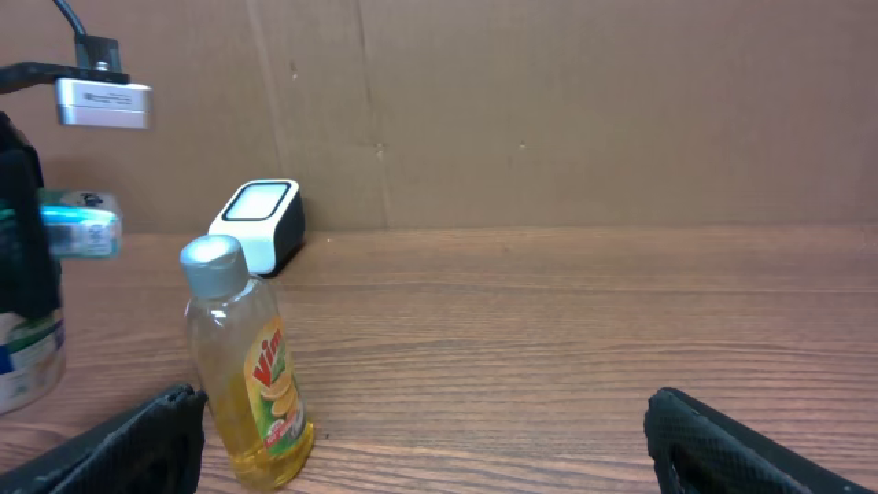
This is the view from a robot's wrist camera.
The gap between the jaw tips and the bottle is about 0.19 m.
